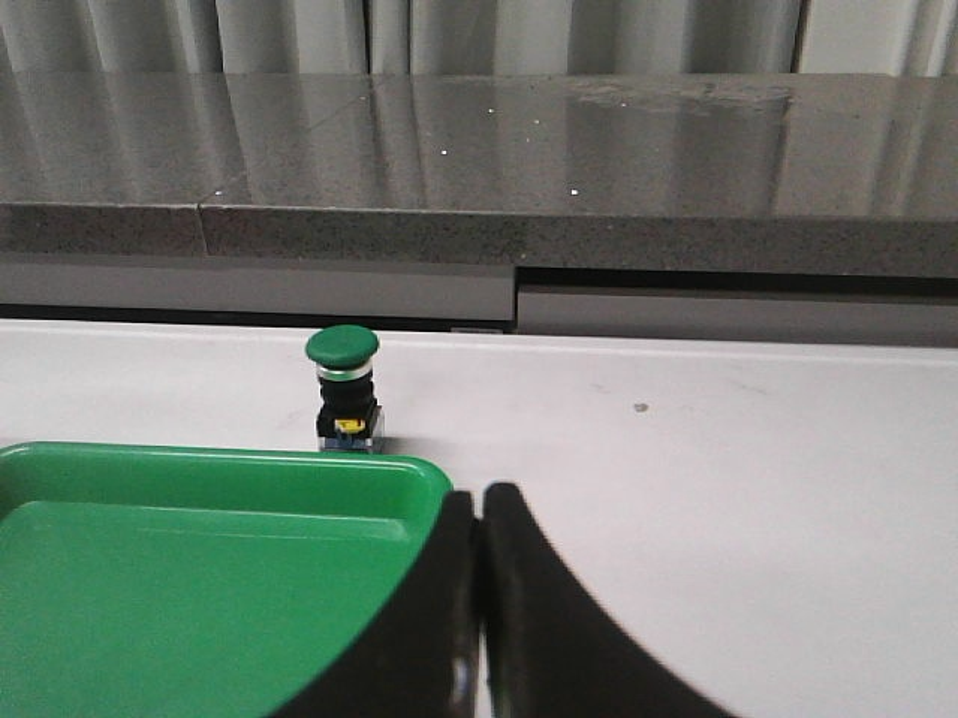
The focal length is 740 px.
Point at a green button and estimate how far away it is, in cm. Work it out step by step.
Location: (345, 344)
Opposite edges: (306, 347), (377, 347)
Span in pixels = 377 - 306 = 71 px
Physical span ≈ 3.7 cm
Depth = focal length * physical span / span in pixels = 740 * 3.7 / 71 = 38.6 cm
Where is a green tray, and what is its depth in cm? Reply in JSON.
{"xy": [181, 582], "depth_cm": 34.1}
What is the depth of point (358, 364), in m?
0.380
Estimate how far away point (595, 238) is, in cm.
50.1
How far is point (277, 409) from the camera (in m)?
0.471
